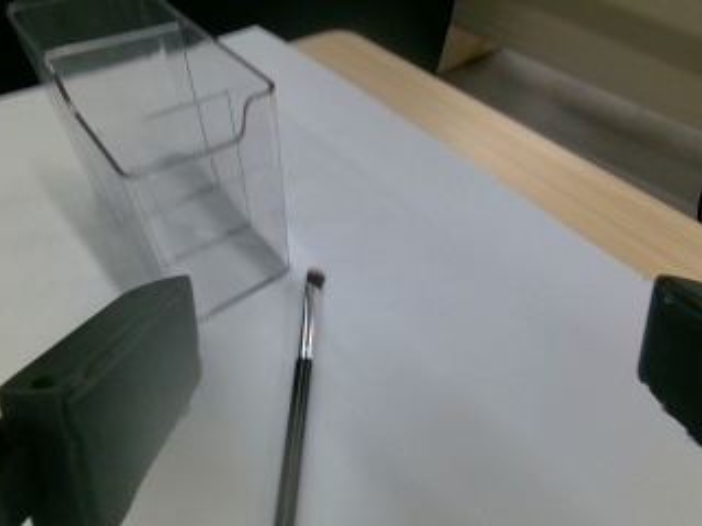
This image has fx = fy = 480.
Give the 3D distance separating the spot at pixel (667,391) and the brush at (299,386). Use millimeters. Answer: 143 mm
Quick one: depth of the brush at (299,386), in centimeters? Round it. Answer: 20 cm
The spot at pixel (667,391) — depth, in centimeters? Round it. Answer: 8 cm
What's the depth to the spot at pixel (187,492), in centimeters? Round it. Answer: 18 cm
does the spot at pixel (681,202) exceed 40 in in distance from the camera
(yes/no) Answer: yes
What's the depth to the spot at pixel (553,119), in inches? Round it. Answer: 61 in
